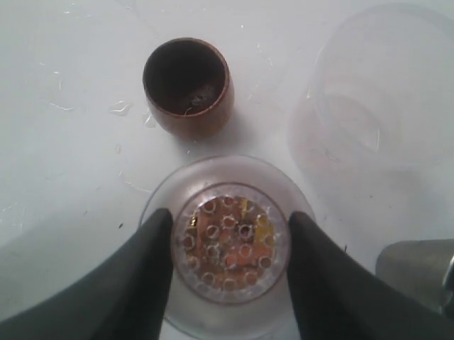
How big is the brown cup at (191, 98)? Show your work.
True size ≈ 7.4 cm
Edge pixels: (176, 39), (201, 137)
Size in pixels = √((201 − 176)² + (137 − 39)²) = 101 px
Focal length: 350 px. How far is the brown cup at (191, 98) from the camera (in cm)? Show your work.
Distance from the camera = focal length × true size / size in pixels = 350 × 7.4 / 101 = 25.6 cm
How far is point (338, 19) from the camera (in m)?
0.316
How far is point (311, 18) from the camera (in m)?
0.317
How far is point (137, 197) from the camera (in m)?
0.296
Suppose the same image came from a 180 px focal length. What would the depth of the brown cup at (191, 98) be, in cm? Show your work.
Distance from the camera = focal length × true size / size in pixels = 180 × 7.4 / 101 = 13.2 cm
